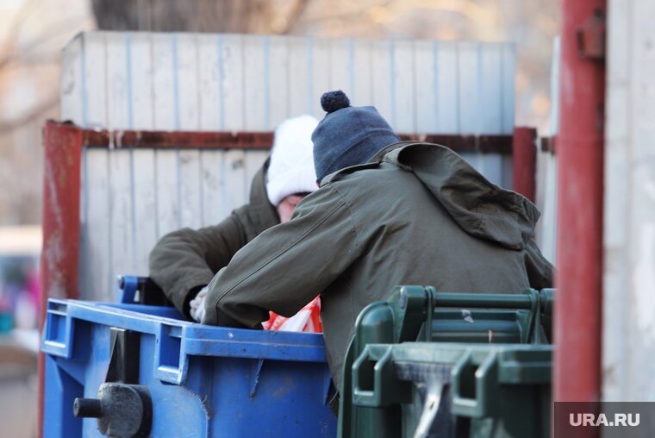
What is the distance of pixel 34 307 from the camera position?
4950 cm

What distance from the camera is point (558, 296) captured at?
3.83 metres

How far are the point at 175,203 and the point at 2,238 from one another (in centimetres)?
5371

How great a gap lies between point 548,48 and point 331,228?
144ft

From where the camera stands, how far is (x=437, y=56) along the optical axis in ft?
37.0

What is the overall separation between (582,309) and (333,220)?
7.93 feet

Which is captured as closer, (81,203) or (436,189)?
(436,189)

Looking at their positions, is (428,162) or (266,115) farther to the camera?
(266,115)

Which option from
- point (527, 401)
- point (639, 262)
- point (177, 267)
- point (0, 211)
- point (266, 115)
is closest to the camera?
point (639, 262)

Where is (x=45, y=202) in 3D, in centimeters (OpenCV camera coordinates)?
(-135, -8, 1061)

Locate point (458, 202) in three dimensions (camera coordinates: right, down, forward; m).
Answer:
(0.37, -0.05, 6.23)

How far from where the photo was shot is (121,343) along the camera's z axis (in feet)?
22.9

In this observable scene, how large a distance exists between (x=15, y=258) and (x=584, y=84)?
181ft

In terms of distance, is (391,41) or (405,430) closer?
(405,430)

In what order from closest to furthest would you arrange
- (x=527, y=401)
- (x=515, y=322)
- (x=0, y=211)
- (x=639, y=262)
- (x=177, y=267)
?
(x=639, y=262)
(x=527, y=401)
(x=515, y=322)
(x=177, y=267)
(x=0, y=211)

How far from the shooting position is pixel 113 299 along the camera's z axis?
1081cm

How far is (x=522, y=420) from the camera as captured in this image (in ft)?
14.8

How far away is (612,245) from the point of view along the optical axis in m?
3.70

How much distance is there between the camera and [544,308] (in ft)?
19.0

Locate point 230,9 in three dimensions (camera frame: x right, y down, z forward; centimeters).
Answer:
(-66, -143, 1515)

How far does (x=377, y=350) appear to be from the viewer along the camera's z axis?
205 inches

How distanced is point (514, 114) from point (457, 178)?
531 centimetres

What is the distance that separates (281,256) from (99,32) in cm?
497
